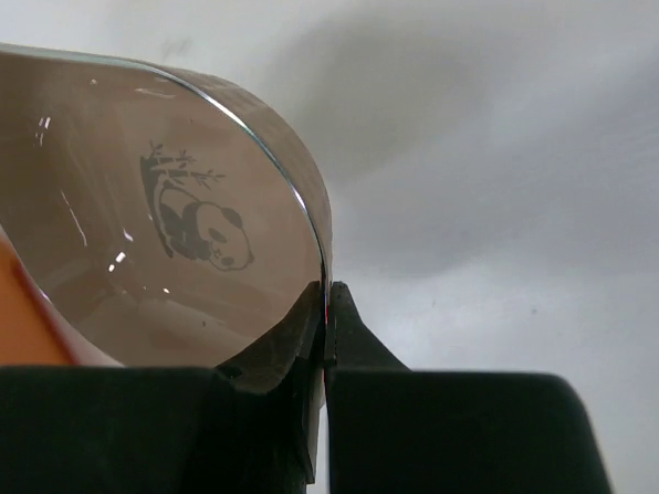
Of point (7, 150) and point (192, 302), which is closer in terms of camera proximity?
point (7, 150)

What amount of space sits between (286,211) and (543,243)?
0.155 meters

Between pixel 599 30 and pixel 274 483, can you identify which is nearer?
pixel 274 483

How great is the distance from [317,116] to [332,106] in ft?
0.038

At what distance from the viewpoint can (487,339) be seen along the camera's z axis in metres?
0.273

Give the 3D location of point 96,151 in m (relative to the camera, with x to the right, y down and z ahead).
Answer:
(-0.095, -0.039, 0.179)

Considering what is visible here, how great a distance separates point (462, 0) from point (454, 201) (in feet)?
0.351

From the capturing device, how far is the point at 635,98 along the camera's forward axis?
201mm

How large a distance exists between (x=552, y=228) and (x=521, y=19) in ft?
0.362

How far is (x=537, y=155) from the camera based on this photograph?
22.6cm

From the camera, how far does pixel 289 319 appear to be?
0.352ft

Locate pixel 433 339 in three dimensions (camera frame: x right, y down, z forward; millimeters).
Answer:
(70, 62, 288)

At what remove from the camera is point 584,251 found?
0.762ft

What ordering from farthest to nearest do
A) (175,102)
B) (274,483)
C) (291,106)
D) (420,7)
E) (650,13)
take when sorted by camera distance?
(291,106), (420,7), (650,13), (175,102), (274,483)

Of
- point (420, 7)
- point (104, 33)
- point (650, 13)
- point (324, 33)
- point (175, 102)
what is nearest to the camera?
point (175, 102)

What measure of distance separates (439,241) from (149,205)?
164 millimetres

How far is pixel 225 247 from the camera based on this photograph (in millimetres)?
186

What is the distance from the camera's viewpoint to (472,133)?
0.236m

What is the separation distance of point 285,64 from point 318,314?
20.5cm

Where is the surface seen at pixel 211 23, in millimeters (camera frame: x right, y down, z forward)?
(-77, -145, 280)

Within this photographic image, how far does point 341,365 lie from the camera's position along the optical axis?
0.079 metres

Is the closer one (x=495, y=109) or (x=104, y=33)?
(x=495, y=109)

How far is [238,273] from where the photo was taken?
192 mm
